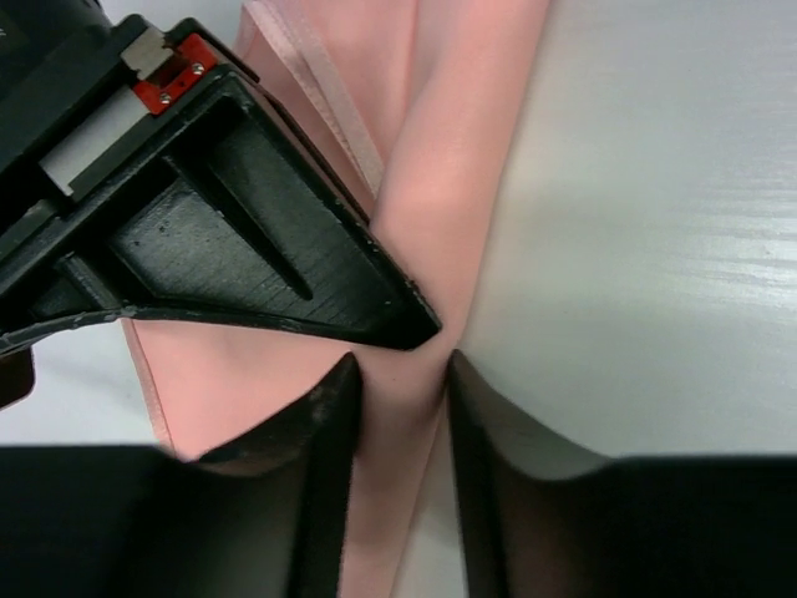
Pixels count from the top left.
Query: Along the gripper's pointing direction, would the pink napkin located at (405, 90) lie beyond a 0.1 meters advance?
Result: No.
Query: Is the pink napkin on the gripper's line, within 0.03 meters?
Result: No.
